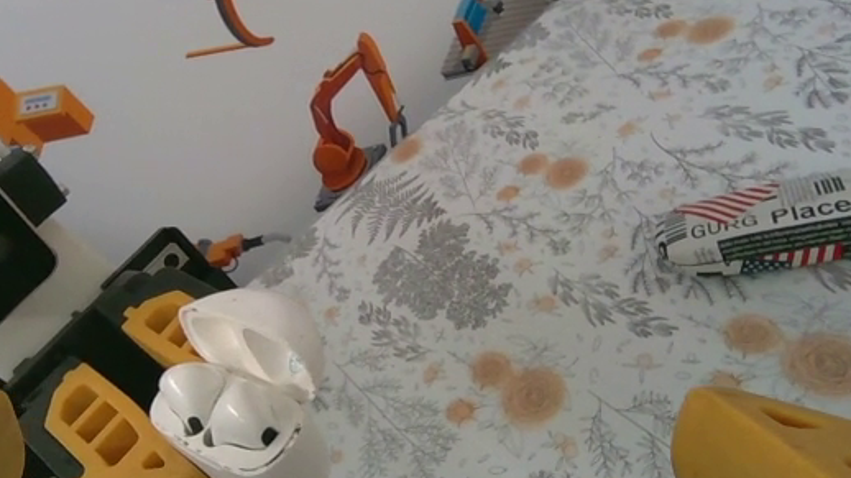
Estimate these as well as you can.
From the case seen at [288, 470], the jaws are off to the right as seen in the photo.
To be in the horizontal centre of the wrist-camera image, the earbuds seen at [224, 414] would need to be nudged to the right.
